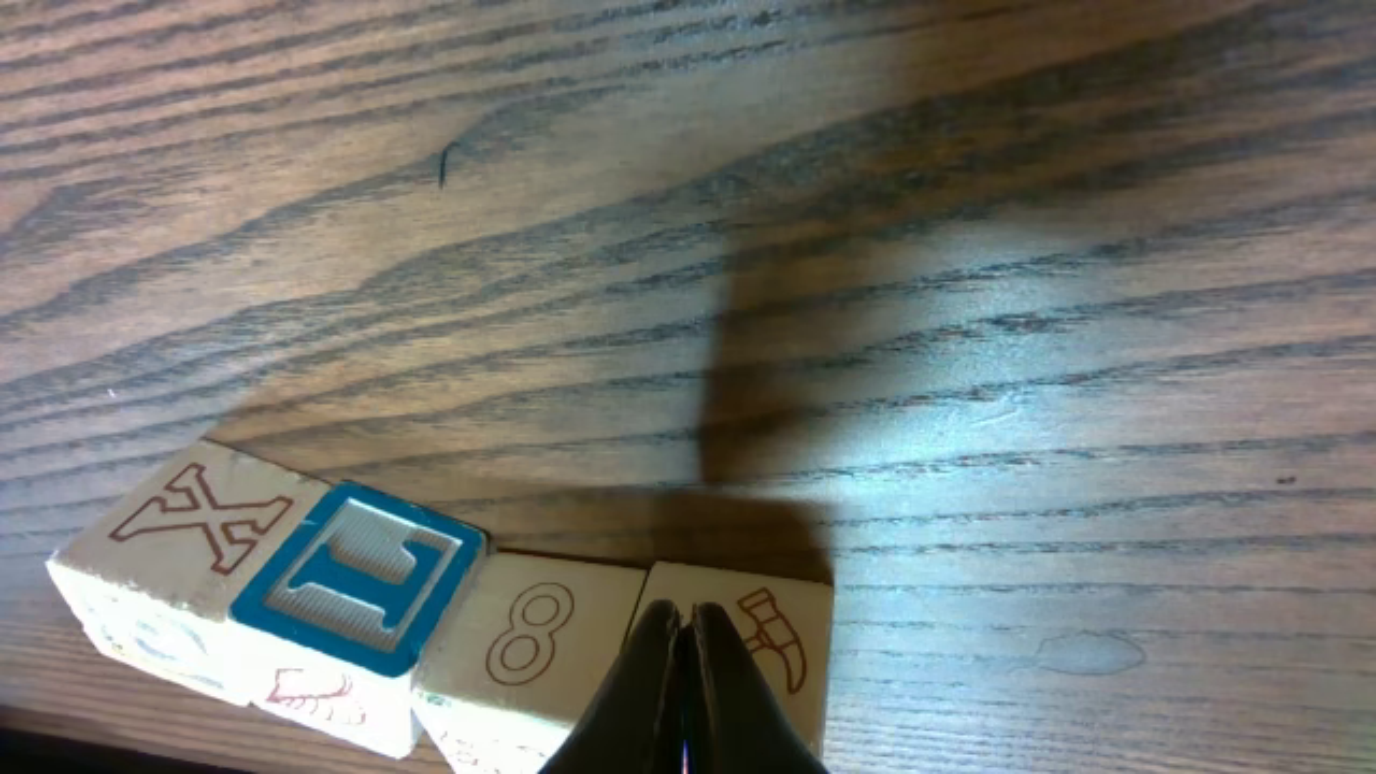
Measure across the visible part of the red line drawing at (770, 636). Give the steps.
True span ≈ 1.6 cm
Endpoints: (744, 595), (801, 686)
Span in pixels = √((801 − 744)² + (686 − 595)²) = 107 px
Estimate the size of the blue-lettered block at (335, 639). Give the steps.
True span ≈ 4.0 cm
Endpoints: (304, 724), (389, 496)
Span in pixels = √((389 − 304)² + (724 − 496)²) = 243 px
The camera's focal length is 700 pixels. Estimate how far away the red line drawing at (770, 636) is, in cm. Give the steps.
Depth = focal length × true span ÷ span in pixels = 700 × 1.6 ÷ 107 = 10.5 cm
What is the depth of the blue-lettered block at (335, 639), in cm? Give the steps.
Depth = focal length × true span ÷ span in pixels = 700 × 4.0 ÷ 243 = 11.5 cm
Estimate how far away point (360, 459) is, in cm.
12.3
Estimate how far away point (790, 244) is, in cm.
8.0
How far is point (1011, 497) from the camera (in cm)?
9.4
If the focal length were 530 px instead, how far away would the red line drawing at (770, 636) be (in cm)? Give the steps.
Depth = focal length × true span ÷ span in pixels = 530 × 1.6 ÷ 107 = 7.9 cm
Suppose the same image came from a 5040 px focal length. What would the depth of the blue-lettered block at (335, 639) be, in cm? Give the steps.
Depth = focal length × true span ÷ span in pixels = 5040 × 4.0 ÷ 243 = 83.0 cm
